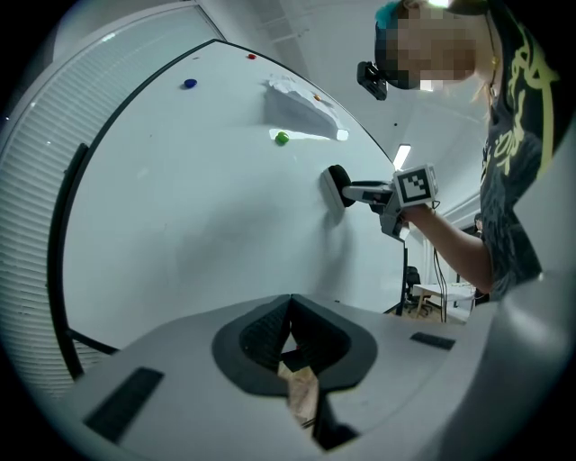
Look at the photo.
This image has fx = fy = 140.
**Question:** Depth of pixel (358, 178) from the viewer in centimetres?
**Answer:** 41.2 cm

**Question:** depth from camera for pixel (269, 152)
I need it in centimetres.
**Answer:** 24.8 cm

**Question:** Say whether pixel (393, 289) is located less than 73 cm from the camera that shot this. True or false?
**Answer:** true

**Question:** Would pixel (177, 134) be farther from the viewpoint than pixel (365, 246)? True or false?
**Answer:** false

